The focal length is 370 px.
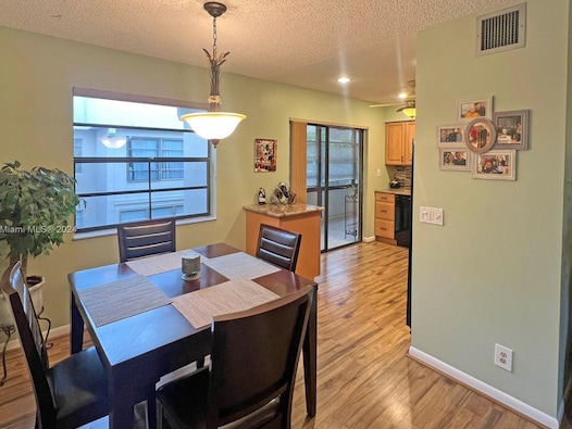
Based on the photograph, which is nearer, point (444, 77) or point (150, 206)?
point (444, 77)

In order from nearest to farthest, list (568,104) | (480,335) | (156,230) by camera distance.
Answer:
(568,104) → (480,335) → (156,230)

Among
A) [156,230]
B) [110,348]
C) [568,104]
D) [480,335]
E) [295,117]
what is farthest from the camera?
[295,117]

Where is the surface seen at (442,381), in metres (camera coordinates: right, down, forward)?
(1.05, 1.13, 2.46)

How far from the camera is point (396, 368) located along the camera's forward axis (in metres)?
2.61

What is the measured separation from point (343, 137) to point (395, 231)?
1.80m

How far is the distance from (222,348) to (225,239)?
3.05m

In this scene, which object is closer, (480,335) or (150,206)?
(480,335)

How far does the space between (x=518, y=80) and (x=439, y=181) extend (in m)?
0.72

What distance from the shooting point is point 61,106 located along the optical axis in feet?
9.92

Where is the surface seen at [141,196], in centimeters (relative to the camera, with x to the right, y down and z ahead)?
(-143, -18, 371)

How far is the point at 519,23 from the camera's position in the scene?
2.12 m

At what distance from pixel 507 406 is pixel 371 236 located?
448cm

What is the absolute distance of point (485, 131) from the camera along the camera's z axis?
2.23m

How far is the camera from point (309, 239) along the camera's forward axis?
4335 mm

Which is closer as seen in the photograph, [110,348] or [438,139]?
[110,348]

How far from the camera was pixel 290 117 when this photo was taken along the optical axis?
4.89 meters

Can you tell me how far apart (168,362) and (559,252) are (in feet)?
6.68

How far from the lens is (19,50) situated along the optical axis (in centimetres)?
280

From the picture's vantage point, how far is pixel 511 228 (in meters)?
2.17

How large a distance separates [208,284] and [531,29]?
7.44ft

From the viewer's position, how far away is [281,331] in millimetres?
1367

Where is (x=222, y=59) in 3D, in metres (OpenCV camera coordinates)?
(-0.39, -0.94, 2.31)
